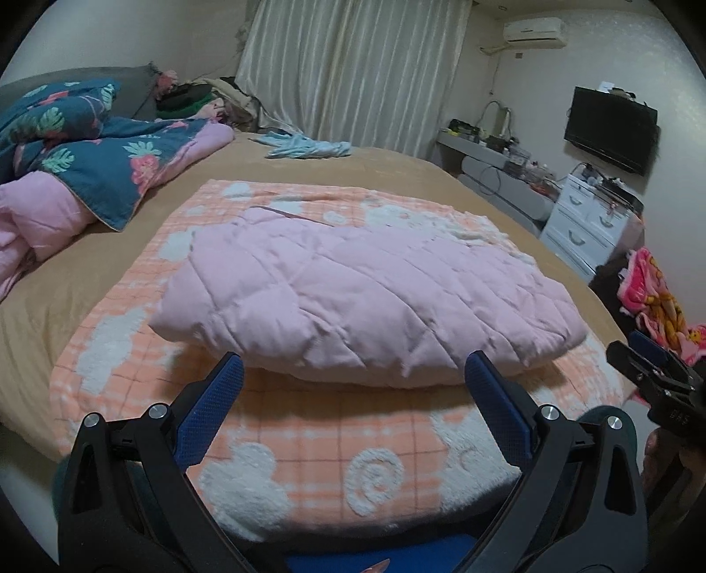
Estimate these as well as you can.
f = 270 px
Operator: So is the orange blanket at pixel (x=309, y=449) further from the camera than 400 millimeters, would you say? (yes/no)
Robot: no
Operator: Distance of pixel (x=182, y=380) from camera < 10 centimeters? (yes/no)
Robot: no
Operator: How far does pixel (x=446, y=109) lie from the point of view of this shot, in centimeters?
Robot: 254.4 centimeters
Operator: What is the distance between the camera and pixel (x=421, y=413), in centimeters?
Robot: 27.6 centimeters
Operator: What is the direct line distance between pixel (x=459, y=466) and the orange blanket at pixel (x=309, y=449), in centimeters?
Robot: 17.1 centimeters
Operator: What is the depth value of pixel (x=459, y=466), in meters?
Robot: 0.239 meters
